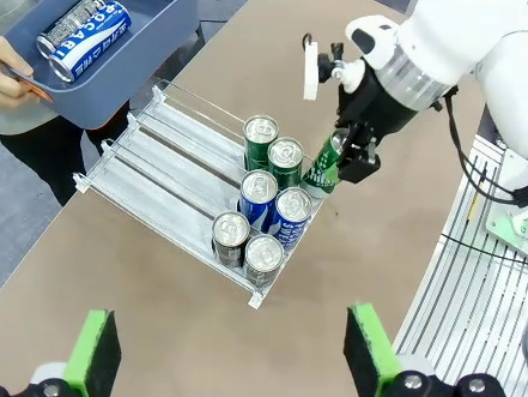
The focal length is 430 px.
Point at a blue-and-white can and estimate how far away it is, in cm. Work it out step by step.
Position in the image: (259, 184)
Endpoints: (239, 199), (274, 202)
Apparent size = sqrt((274 - 239)^2 + (202 - 199)^2) = 35 px
Real size ≈ 4.8 cm
Depth = focal length * real size / apparent size = 430 * 4.8 / 35 = 59.0 cm
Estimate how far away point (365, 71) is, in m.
0.451
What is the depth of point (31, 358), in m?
0.610
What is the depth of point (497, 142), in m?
1.851
